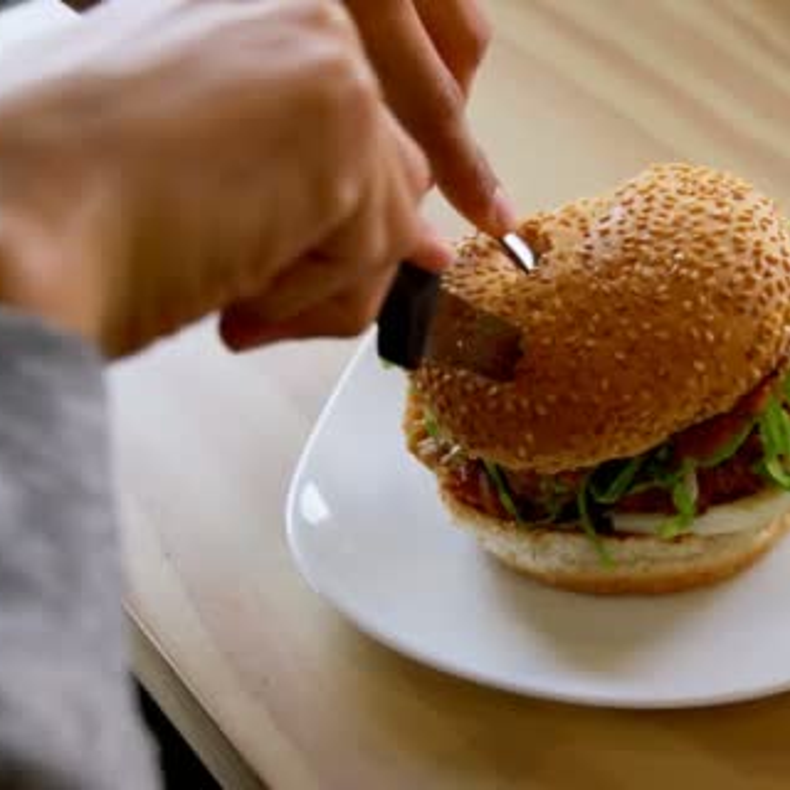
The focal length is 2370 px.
depth from camera for the white ceramic plate at pixel (731, 620)
(in m) Roughly is fine. Just the number. 0.65
depth from camera for the bottom bun at pixel (625, 554)
(in m) Roughly is fine. Just the number. 0.66
depth from camera for the burger at pixel (643, 391)
(in m) Roughly is fine. Just the number. 0.64
depth from camera for the meat patty at pixel (648, 499)
(in m) Roughly is fine. Just the number. 0.67
depth from camera for pixel (8, 369)
(in m) Roughly is fine. Just the number. 0.43
depth from camera for the top bun at pixel (625, 319)
(in m) Roughly is fine. Just the number. 0.64
Which is closer: pixel (371, 13), pixel (366, 504)? pixel (371, 13)
How far is the bottom bun at pixel (625, 554) to the top bun at pixel (625, 319)? (in m) Roughly is fine. Just the number. 0.07
